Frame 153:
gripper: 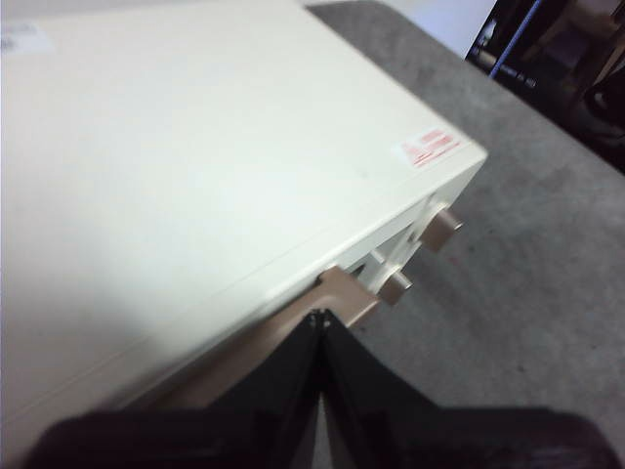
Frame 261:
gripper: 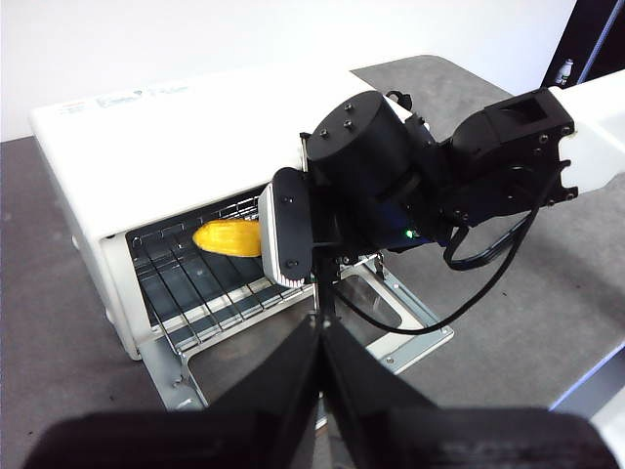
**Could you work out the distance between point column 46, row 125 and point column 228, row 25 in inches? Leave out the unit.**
19.7

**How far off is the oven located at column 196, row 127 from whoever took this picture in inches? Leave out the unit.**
17.0

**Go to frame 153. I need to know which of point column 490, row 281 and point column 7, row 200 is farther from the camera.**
point column 490, row 281

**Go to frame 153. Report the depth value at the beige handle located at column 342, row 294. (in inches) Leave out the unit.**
7.8

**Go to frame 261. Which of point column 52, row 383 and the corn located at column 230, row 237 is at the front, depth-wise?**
corn located at column 230, row 237

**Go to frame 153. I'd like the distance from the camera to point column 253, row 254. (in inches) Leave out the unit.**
7.3

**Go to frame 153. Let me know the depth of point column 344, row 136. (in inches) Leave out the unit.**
10.1

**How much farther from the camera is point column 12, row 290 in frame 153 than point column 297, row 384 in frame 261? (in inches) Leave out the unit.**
2.4

